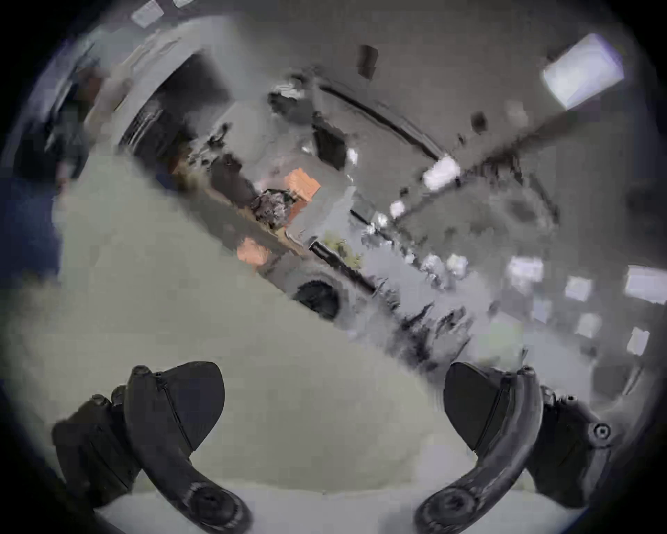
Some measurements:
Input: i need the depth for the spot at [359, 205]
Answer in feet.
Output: 24.7
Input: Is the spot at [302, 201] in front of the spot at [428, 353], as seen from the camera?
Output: No.
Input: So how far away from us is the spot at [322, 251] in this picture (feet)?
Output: 4.7
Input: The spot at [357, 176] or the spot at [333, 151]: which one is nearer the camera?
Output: spot at [333, 151]
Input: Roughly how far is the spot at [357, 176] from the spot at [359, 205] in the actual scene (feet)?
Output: 4.2
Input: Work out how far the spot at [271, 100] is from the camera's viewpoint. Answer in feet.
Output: 14.5
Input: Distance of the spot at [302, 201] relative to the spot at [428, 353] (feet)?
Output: 18.7
